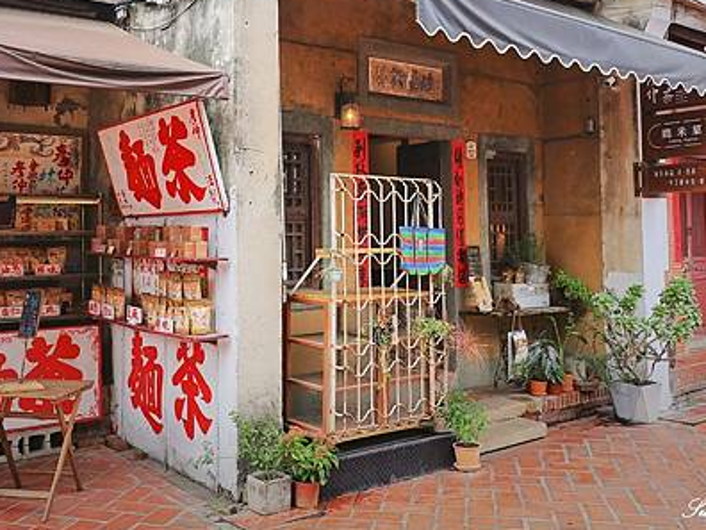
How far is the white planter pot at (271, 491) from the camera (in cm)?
499.2
